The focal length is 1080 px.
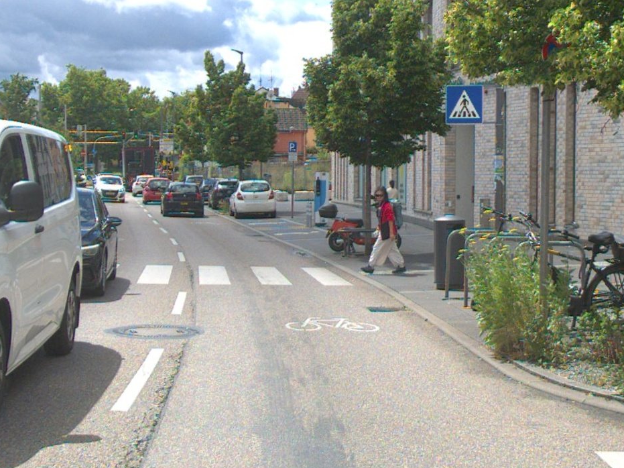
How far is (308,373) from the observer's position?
9096mm

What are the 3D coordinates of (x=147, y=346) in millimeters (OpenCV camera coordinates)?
(-1568, 1027, 10455)

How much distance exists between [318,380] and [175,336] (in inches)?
113

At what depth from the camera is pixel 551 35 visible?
9.40 metres

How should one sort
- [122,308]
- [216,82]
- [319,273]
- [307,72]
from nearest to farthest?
[122,308], [319,273], [307,72], [216,82]

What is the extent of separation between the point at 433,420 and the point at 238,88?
42144 millimetres

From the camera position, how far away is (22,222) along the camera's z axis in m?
7.54

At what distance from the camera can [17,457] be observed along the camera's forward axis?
6.19m

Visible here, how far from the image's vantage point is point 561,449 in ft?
21.6

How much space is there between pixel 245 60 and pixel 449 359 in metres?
41.6

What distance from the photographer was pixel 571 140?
83.3 ft

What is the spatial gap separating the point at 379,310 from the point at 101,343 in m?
4.38

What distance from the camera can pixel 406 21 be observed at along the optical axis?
22415mm

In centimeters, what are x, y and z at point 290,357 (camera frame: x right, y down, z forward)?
(-19, 108, 993)

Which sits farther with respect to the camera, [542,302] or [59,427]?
[542,302]

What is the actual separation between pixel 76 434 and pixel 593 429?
10.9 ft

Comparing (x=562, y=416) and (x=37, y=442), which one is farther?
(x=562, y=416)

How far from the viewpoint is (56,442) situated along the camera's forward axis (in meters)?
6.65

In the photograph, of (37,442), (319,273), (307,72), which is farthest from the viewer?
(307,72)

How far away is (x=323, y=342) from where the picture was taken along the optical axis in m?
11.0

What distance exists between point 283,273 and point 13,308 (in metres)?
12.4

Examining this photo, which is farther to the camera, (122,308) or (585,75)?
(122,308)

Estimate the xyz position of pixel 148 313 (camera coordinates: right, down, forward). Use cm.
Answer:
(-199, 92, 1334)
